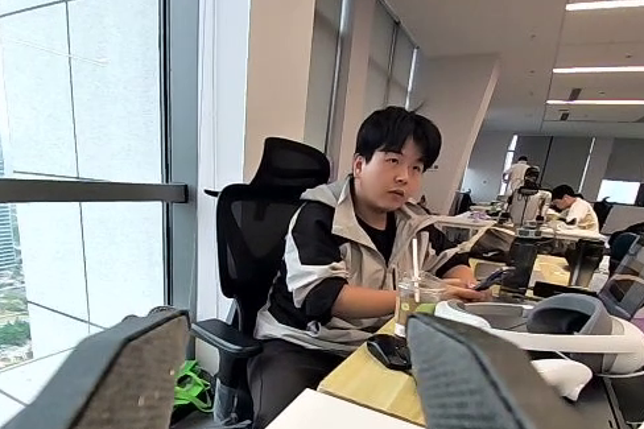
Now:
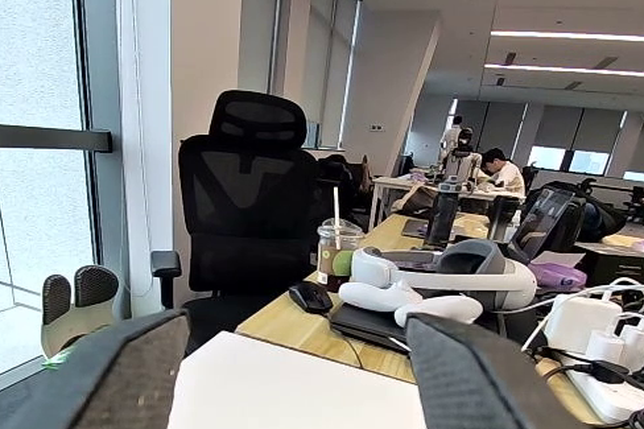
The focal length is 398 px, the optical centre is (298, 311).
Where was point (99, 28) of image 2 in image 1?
[182, 92]
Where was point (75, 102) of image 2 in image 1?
[157, 158]
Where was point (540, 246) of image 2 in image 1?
out of view
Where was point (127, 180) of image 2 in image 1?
[200, 227]
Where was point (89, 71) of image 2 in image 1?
[170, 130]
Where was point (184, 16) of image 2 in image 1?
[258, 78]
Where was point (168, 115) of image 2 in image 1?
[240, 168]
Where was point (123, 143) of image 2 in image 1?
[198, 194]
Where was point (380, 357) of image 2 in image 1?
hidden
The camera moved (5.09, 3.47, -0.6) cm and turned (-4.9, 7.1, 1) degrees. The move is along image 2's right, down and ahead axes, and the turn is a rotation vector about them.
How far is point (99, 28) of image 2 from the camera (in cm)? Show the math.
Match in image 1: (182, 92)
Lens distortion: small
With the camera's turn undone = (182, 92) rotated by (4.9, -7.1, -1) degrees = (113, 36)
Shift in x = 113 − 99 = 14 px
Pixels from centre = 113 − 298 = -185 px
Depth = (focal length × move right − pixels from centre × move ahead) ÷ shift = (398 × 5.09 − (-185) × (-0.6)) ÷ 14 = (2025.82 − 111) ÷ 14 = 1914.82 ÷ 14 = 136.8 cm
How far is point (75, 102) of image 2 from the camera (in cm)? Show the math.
Match in image 1: (157, 158)
Lens distortion: small
With the camera's turn undone = (157, 158) rotated by (4.9, -7.1, -1) degrees = (88, 111)
Shift in x = 88 − 75 = 13 px
Pixels from centre = 88 − 298 = -210 px
Depth = (focal length × move right − pixels from centre × move ahead) ÷ shift = (398 × 5.09 − (-210) × (-0.6)) ÷ 13 = (2025.82 − 126) ÷ 13 = 1899.82 ÷ 13 = 146.1 cm
